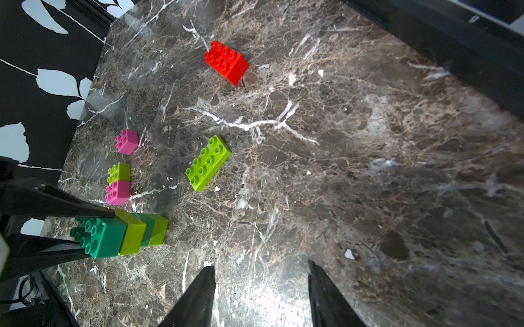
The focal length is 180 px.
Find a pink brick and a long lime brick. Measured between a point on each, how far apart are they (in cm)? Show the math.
Pink brick: pixel (127, 141), depth ~ 33.1 cm
Long lime brick: pixel (208, 163), depth ~ 22.2 cm
Offset across the image ~ 18.0 cm
Depth offset = 33.1 - 22.2 = 10.9 cm
Distance = sqrt(offset across the image**2 + depth offset**2) = sqrt(18.0**2 + 10.9**2) = 21.0 cm
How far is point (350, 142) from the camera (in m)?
0.157
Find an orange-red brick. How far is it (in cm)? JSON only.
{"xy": [226, 62], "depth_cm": 23.5}
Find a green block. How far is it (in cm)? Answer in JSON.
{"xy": [121, 235], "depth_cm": 19.2}
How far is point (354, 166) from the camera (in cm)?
15.1
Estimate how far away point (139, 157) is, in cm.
33.3
